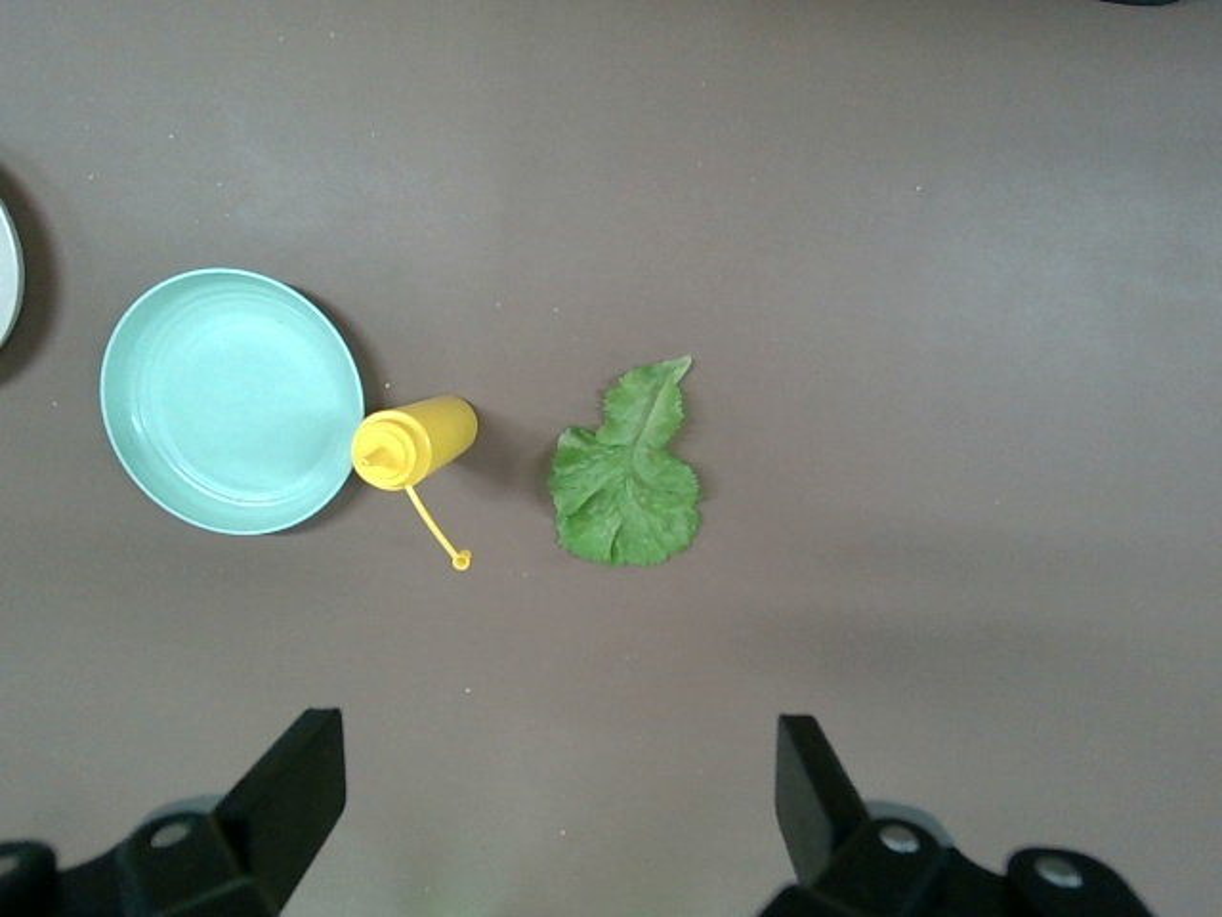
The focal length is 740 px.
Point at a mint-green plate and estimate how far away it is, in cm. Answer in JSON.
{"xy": [231, 381], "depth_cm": 56.2}
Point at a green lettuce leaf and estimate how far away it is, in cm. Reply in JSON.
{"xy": [625, 497], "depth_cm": 56.8}
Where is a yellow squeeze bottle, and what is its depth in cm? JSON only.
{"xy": [401, 444], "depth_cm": 41.7}
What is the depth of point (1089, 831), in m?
0.62
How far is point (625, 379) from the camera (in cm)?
55.3
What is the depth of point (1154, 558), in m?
0.57
